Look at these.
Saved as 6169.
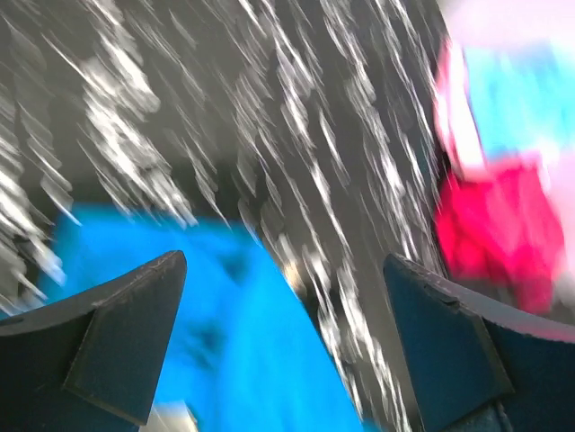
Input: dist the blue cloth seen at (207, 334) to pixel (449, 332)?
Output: About 258 mm apart.
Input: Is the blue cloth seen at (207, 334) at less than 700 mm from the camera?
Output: yep
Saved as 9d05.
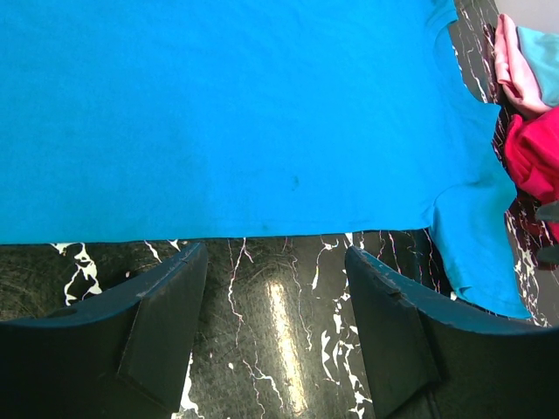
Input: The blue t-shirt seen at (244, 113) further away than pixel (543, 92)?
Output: nope
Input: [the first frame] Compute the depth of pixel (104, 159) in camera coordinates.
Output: I'd say 336 mm.
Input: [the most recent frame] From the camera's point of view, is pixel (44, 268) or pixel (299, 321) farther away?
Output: Pixel (299, 321) is the more distant one.
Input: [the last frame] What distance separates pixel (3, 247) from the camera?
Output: Maybe 170 mm.
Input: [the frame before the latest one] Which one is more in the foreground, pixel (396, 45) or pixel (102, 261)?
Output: Pixel (102, 261).
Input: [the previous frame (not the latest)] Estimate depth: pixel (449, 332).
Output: About 93 mm from the camera.
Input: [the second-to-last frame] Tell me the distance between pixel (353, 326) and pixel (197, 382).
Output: Best guess: 196 mm.
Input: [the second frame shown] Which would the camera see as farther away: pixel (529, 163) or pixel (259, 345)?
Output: Pixel (529, 163) is further away.
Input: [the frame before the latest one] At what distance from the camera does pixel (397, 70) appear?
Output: Approximately 553 mm.
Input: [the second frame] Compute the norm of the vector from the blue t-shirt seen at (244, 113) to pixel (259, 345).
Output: Around 173 mm.
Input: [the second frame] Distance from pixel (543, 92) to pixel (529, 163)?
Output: Approximately 156 mm.
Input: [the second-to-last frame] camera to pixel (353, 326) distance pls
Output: Approximately 423 mm.
